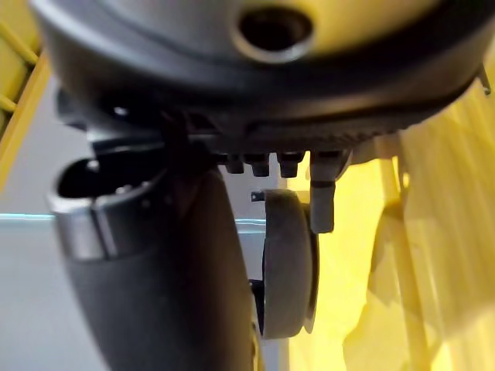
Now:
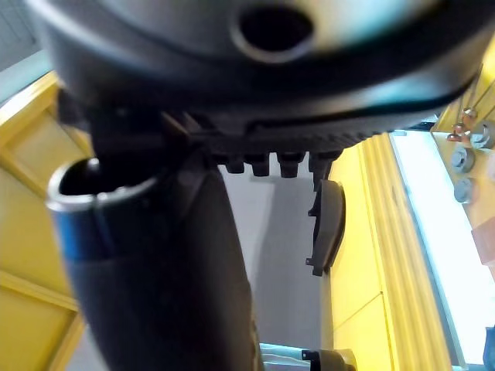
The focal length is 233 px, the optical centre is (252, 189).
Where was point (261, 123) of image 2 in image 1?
on the gripper
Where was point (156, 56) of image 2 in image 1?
moved
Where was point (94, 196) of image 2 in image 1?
on the gripper
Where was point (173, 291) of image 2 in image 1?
on the gripper
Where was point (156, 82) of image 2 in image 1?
on the gripper
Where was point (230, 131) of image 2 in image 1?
on the gripper
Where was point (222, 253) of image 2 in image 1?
on the gripper
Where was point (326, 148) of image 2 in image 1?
on the gripper
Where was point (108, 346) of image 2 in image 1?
on the gripper
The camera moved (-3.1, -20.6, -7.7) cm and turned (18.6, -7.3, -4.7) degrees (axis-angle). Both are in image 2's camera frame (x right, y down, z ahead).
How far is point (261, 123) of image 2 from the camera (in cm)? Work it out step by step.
Same point in image 1: it moves with the camera, so can't triangulate
Depth ≈ 6.1 cm
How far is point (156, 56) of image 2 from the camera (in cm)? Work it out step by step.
Same point in image 1: it moved, so can't triangulate
Depth ≈ 5.1 cm
